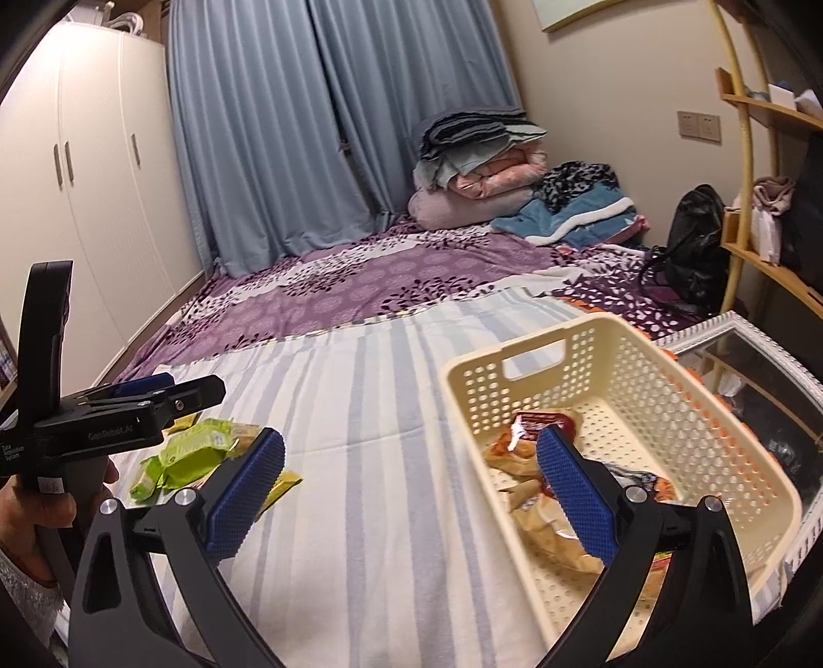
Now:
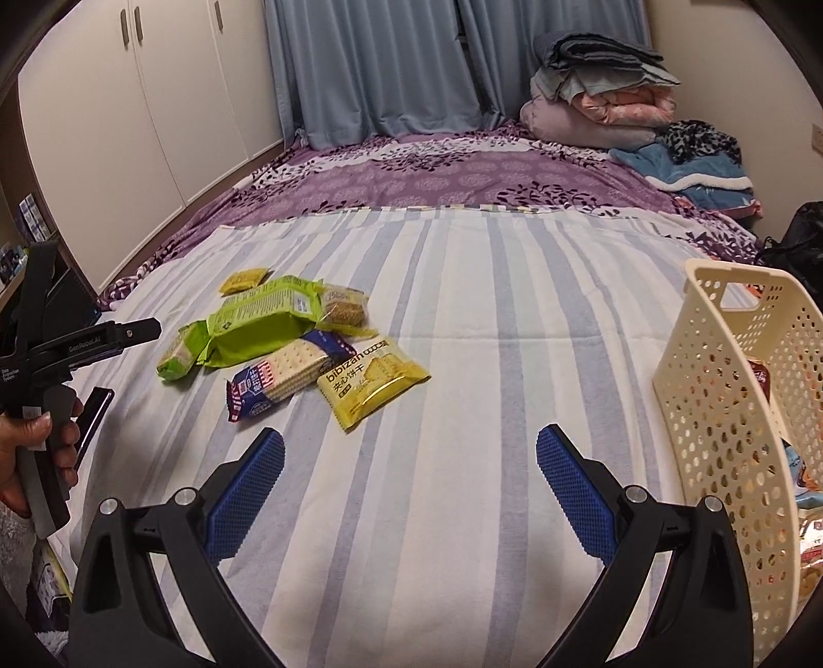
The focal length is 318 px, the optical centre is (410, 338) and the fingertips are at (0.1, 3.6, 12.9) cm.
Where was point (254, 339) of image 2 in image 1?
[192, 467]
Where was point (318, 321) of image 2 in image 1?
[228, 452]
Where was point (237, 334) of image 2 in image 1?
[180, 464]
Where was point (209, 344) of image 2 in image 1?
[163, 473]
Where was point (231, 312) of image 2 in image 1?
[174, 449]
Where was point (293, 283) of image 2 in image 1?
[212, 425]
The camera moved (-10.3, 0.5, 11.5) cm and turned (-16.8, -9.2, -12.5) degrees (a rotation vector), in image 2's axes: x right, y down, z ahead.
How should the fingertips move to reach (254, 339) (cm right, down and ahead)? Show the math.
Match in image 1: (192, 467)
Lens distortion: too large to triangulate
Depth ≈ 28.4 cm
Right of the camera ≈ -15.2 cm
Down from the camera ≈ 0.1 cm
From the fingertips = (right, down, depth) - fingertips = (-15.2, 0.1, 28.4) - (0.1, 3.6, 12.9) = (-15.3, -3.5, 15.5) cm
Between the fingers? no
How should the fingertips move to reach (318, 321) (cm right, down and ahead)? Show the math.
Match in image 1: (228, 452)
Lens distortion: too large to triangulate
Depth ≈ 26.6 cm
Right of the camera ≈ -7.9 cm
Down from the camera ≈ -1.5 cm
From the fingertips = (right, down, depth) - fingertips = (-7.9, -1.5, 26.6) - (0.1, 3.6, 12.9) = (-8.0, -5.1, 13.7) cm
Between the fingers? no
